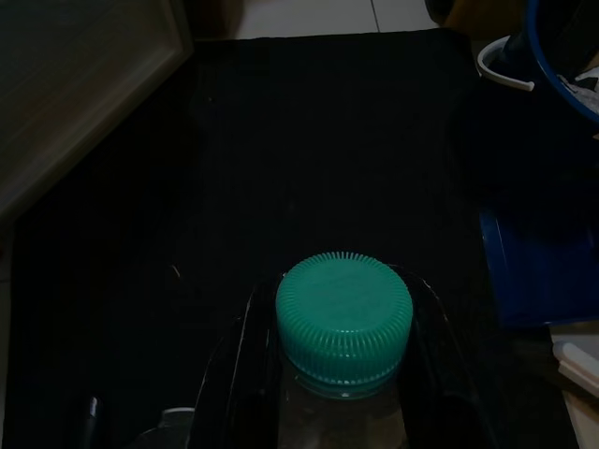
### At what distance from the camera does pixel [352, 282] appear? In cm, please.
7.4cm.

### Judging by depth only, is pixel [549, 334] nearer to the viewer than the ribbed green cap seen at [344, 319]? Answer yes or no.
No.

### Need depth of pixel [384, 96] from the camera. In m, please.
0.818m.

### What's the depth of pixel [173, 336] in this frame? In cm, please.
63.1cm.

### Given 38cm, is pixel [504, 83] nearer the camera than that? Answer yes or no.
No.

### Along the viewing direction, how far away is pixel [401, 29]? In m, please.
0.868m.

